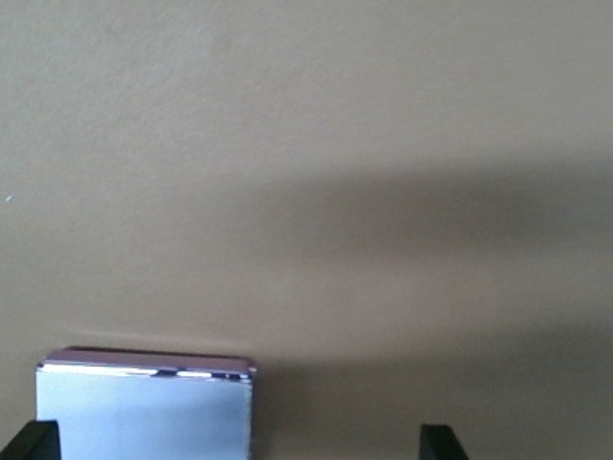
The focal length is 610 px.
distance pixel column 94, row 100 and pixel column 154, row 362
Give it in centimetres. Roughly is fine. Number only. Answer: 9
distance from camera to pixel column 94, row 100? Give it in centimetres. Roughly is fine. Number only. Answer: 20
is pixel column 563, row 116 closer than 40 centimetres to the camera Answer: Yes.
